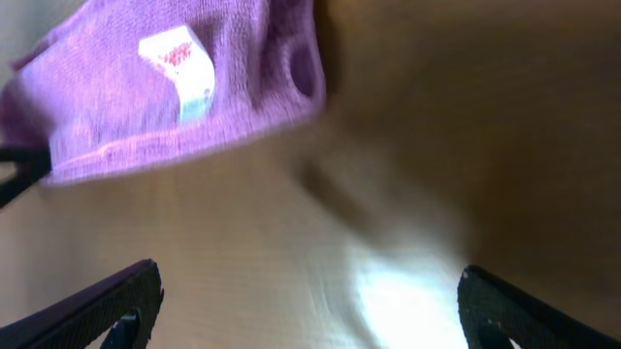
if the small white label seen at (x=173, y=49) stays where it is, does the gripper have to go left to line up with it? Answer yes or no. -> Yes
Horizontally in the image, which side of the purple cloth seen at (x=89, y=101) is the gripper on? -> Right
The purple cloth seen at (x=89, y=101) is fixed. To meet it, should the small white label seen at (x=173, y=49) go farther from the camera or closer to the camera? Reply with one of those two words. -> Farther
